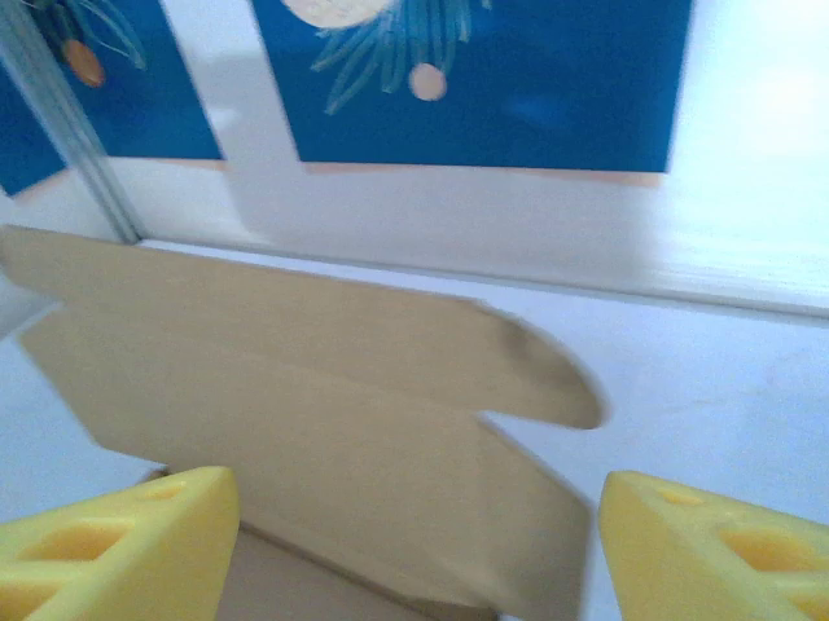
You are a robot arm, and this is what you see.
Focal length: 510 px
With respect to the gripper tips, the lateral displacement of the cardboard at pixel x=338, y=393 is 3 centimeters to the left.
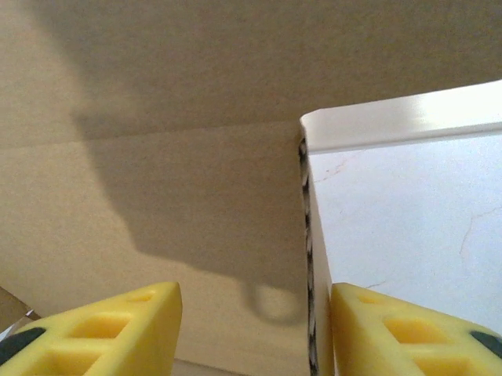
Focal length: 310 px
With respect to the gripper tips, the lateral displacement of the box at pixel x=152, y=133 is 3 centimeters to the left.
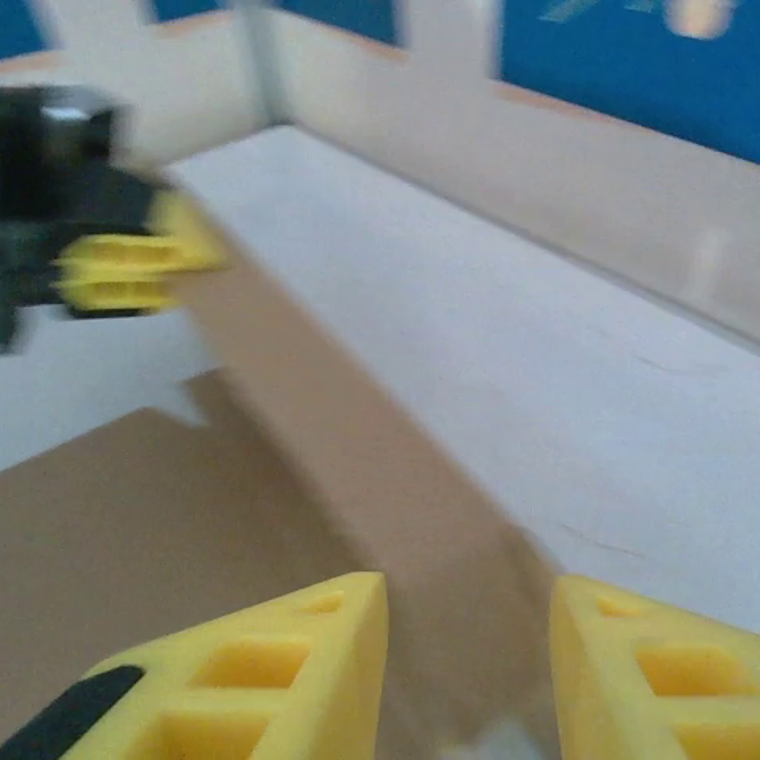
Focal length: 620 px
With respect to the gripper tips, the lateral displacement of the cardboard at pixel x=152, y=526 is 19 centimeters to the left.
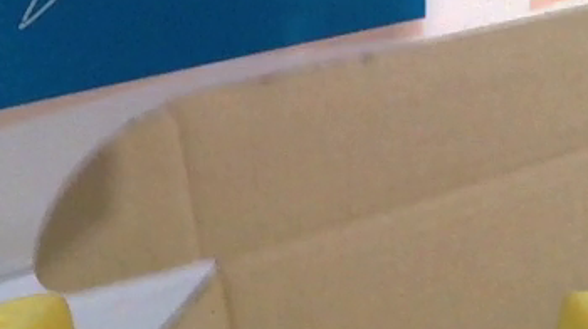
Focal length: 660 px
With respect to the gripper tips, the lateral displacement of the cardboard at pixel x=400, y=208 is 3 centimeters to the right.
